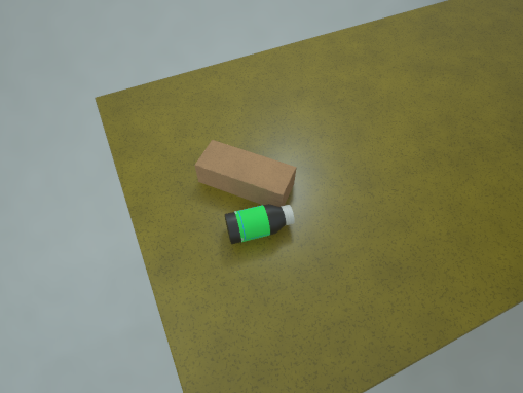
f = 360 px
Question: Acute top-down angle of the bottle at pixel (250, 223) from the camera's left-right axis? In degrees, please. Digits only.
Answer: 16

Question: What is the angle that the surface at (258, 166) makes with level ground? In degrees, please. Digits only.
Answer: 0

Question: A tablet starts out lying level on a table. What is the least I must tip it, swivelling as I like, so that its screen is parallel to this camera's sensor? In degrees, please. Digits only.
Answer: 35

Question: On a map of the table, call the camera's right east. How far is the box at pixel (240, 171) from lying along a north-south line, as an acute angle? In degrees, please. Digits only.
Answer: 68

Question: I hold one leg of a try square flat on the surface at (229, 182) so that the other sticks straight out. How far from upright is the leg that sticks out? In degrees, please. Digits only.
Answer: 89

